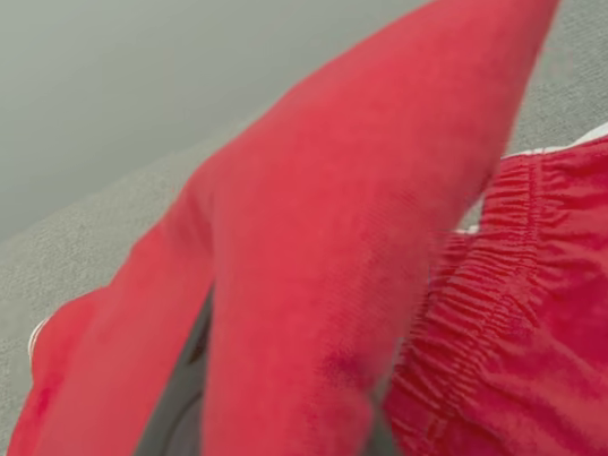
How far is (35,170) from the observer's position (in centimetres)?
63.0

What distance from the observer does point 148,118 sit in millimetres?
614

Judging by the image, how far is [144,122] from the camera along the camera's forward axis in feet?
2.015

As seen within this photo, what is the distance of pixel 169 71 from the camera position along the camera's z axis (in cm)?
58.2

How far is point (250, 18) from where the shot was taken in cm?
56.3

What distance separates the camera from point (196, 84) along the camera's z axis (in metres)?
0.598

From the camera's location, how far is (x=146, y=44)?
0.552 metres

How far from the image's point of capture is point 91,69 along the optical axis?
1.824 feet
